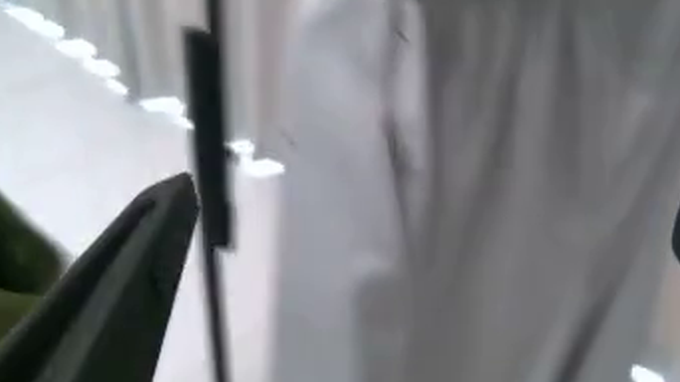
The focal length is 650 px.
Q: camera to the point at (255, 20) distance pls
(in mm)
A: 1674 millimeters
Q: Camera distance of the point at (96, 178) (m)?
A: 1.760 meters
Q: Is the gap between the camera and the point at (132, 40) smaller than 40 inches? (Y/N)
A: N
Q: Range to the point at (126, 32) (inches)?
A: 81.5 inches
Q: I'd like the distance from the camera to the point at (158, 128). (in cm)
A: 199.5 centimeters
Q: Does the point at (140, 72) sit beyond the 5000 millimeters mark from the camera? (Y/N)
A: N
